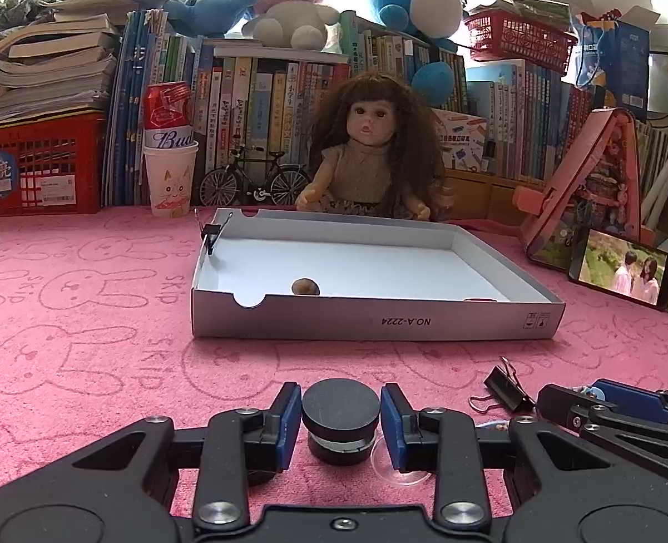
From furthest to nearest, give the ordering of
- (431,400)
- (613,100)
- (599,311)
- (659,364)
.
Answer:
(613,100)
(599,311)
(659,364)
(431,400)

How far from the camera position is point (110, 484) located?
2.35 inches

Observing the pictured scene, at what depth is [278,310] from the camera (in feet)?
0.889

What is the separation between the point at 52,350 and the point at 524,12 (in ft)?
2.700

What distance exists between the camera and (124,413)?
0.634 feet

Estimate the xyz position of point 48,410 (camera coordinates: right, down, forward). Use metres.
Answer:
(-0.158, 0.074, 0.179)

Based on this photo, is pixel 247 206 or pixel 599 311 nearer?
pixel 599 311

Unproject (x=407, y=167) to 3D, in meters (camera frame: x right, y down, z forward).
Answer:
(0.099, -0.143, 0.548)

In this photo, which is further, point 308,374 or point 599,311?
point 599,311

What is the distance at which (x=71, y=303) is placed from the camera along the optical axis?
288mm

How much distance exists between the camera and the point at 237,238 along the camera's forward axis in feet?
1.537

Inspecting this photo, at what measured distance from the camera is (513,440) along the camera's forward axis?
0.088 m

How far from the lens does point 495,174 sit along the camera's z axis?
0.690 meters

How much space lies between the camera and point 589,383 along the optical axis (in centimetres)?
27.2

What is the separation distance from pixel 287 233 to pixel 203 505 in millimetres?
437

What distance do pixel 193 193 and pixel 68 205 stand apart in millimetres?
200

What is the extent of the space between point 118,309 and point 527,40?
79.2 cm

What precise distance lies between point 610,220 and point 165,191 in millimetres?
627

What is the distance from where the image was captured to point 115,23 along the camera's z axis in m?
0.486

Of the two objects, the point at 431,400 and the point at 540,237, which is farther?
the point at 540,237

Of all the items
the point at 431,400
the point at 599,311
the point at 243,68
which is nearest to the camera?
the point at 431,400

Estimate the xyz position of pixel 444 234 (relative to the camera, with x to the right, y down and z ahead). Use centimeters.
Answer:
(14.3, -4.9, 52.6)

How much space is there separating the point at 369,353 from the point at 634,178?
18.21 inches
